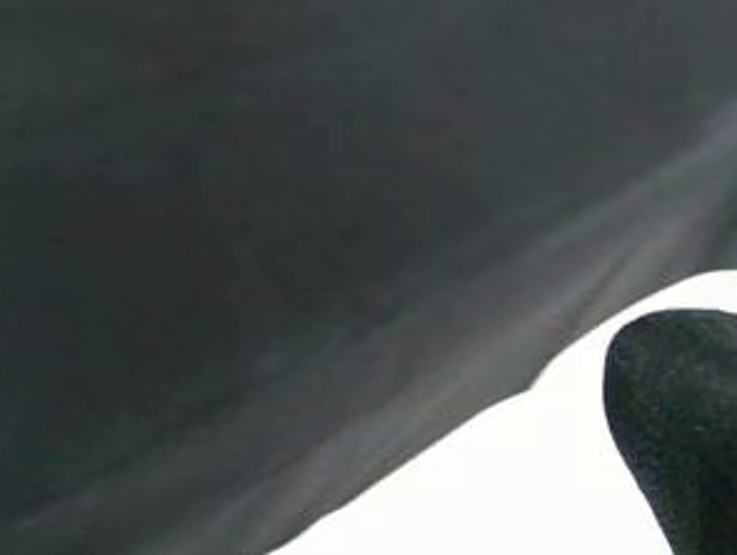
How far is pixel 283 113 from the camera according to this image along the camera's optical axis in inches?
13.70

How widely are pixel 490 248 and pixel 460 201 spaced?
20 mm

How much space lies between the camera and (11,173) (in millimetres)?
273

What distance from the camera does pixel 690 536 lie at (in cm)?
9.3

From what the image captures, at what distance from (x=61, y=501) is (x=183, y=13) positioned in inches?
7.21

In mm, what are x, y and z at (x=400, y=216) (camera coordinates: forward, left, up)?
(355, -10, 21)

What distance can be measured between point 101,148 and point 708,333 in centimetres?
22.9

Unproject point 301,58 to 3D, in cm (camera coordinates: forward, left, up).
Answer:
(36.9, 2.5, 7.9)

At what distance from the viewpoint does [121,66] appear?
31.8 centimetres

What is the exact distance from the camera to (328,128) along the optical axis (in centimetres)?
35.8

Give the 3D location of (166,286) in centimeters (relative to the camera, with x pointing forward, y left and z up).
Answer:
(28.3, 5.7, -0.2)

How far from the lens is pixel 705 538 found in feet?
0.30

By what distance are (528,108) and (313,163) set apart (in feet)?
0.41

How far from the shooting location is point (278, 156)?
33.6 centimetres

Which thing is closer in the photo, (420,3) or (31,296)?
(31,296)

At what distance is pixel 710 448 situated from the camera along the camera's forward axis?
91mm

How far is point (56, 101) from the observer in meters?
0.29

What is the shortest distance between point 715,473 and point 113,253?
0.21 meters

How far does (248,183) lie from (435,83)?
0.12m

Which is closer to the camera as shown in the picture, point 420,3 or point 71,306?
point 71,306
